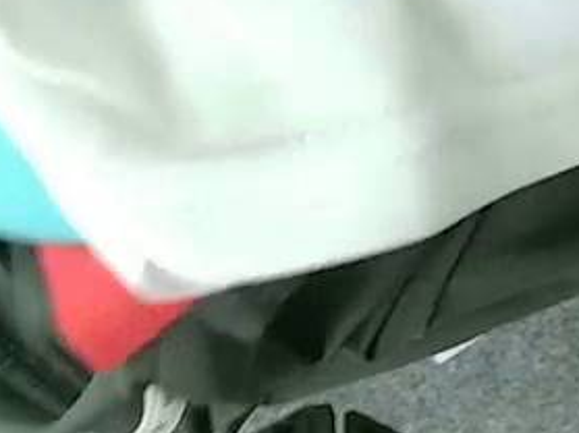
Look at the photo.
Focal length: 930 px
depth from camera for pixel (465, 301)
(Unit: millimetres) 206 millimetres
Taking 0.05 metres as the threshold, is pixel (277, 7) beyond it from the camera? Yes
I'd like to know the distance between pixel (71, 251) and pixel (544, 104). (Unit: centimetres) 7.3 centimetres
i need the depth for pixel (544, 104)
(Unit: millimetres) 139 millimetres
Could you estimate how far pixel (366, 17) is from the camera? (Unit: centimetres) 12.0 centimetres
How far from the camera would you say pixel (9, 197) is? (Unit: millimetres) 152 millimetres
